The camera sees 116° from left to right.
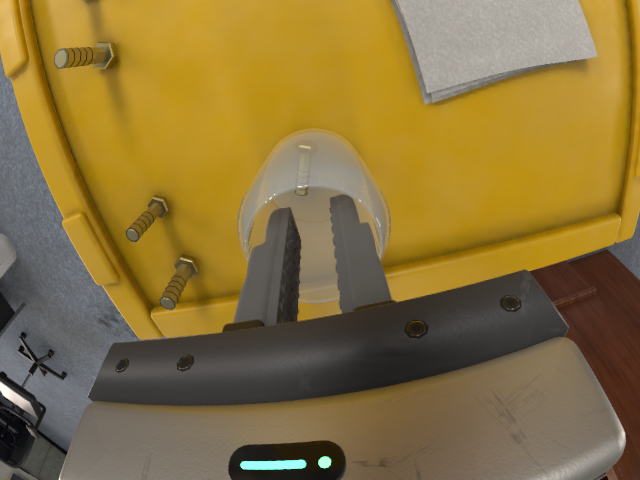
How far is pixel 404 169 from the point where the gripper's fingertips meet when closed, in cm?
9.0

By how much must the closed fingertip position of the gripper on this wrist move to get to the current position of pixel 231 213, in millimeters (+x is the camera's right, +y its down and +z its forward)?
(-62, -9, 70)

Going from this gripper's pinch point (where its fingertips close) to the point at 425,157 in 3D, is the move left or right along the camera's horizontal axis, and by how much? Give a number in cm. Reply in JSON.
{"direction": "right", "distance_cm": 7.4}

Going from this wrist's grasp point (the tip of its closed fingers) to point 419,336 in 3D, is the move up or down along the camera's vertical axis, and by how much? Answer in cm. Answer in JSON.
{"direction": "down", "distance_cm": 2.8}

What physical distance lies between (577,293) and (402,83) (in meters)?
1.307

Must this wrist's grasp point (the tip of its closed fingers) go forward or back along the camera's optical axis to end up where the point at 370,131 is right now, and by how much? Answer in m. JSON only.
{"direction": "forward", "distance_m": 0.042}

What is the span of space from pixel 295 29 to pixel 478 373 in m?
0.192

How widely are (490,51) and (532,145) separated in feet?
0.263

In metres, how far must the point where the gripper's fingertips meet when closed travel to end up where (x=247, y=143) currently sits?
0.083

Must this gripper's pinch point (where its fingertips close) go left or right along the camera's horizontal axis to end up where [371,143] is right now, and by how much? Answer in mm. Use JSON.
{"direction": "right", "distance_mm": 36}

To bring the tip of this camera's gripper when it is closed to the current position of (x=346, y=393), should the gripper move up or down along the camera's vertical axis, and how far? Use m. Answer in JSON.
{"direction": "down", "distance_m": 0.037}

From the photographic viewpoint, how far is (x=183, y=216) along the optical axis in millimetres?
223

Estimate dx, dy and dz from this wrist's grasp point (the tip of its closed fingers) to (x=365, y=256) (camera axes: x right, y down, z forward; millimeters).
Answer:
(17, 15, -51)

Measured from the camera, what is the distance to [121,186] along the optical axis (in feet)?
0.683

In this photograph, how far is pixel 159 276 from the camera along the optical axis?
0.826 ft

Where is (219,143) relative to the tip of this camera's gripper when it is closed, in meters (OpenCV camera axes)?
(-0.064, -0.054, 0.044)

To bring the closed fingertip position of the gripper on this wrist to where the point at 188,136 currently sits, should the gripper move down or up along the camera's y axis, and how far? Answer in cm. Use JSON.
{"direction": "up", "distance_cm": 6.0}

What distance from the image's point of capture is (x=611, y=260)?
56.66 inches

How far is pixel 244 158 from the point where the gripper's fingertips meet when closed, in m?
0.082

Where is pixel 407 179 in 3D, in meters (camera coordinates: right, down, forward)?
(0.061, -0.042, 0.212)
